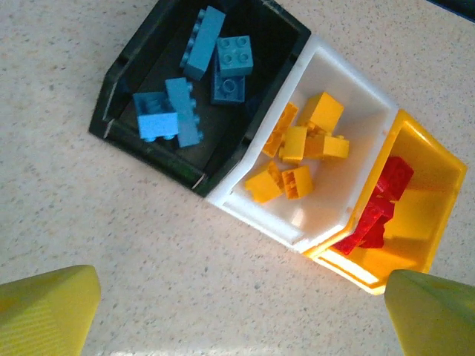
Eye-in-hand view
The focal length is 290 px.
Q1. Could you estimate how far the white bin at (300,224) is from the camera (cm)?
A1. About 31.7 centimetres.

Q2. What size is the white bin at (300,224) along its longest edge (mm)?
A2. About 184 millimetres.

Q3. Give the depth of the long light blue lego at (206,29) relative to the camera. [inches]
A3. About 10.9 inches.

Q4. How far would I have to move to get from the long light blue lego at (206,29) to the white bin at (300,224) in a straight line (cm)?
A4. About 22.1 centimetres.

